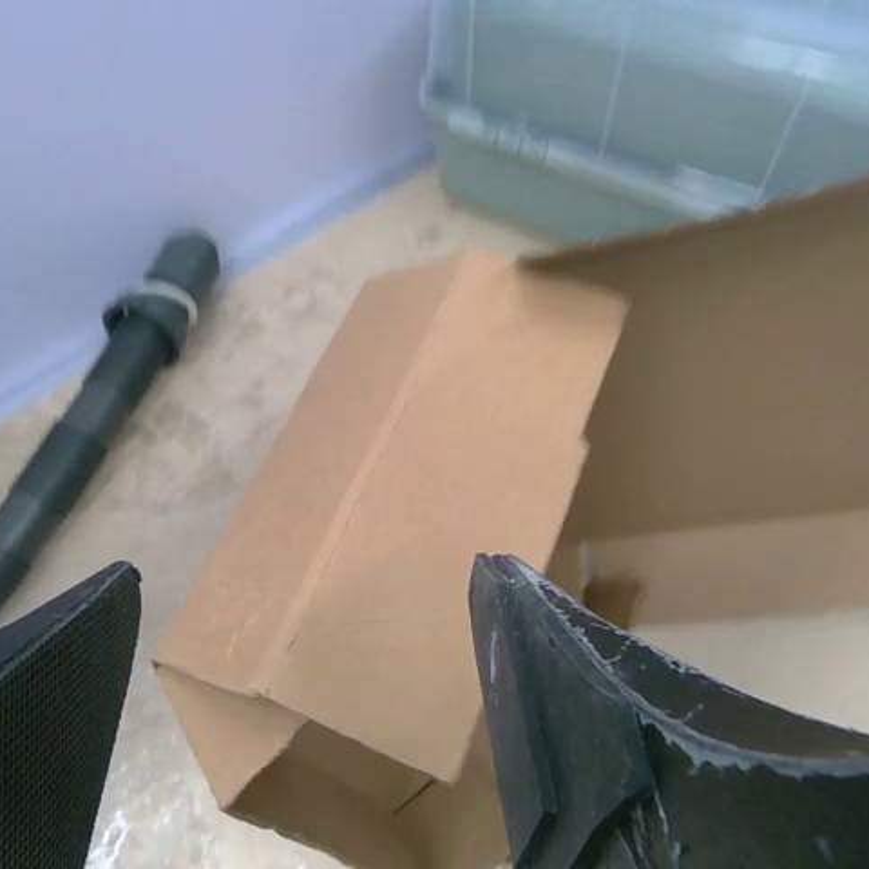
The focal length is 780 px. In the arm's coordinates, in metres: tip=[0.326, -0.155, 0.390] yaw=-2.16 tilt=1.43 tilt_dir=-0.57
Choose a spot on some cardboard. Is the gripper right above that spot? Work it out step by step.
Cardboard: at (801, 411)
Where the gripper would land: (368, 695)
Error right in the picture ~ 0.204 m
Error up in the picture ~ 0.162 m
Picture right, in the arm's axes = (cos(yaw), sin(yaw)) = (cos(-2.16), sin(-2.16)) = (-0.556, -0.831)
Picture up, in the arm's axes = (-sin(yaw), cos(yaw)) = (0.831, -0.556)
Move = error right * picture right + error up * picture up = 0.204 * (-0.556, -0.831) + 0.162 * (0.831, -0.556) = (0.021, -0.260) m
Target = tip + move = (0.326, -0.155) + (0.021, -0.260) = (0.347, -0.415) m
Length of the move = sqrt(0.021**2 + (-0.260)**2) = 0.261 m
Lined up (within 0.02 m)? 0.261 >= 0.02, so no
